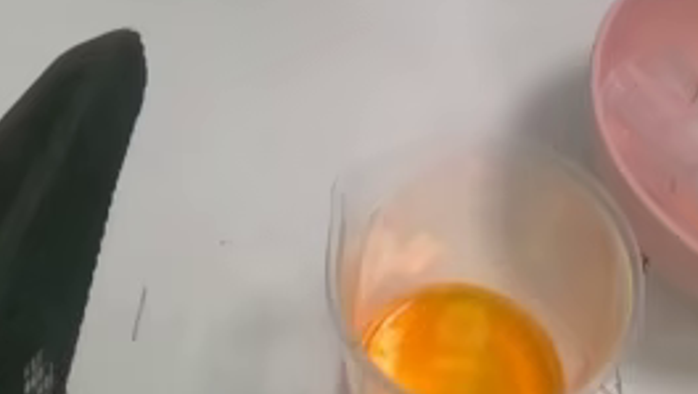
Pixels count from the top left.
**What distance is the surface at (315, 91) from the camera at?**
0.377m, roughly.

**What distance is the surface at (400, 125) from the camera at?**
0.367m, roughly.

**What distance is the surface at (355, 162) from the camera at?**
0.358m, roughly.

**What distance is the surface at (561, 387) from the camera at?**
0.306m, roughly.

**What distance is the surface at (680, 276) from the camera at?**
0.284m, roughly.

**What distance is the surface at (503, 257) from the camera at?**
0.334m, roughly.

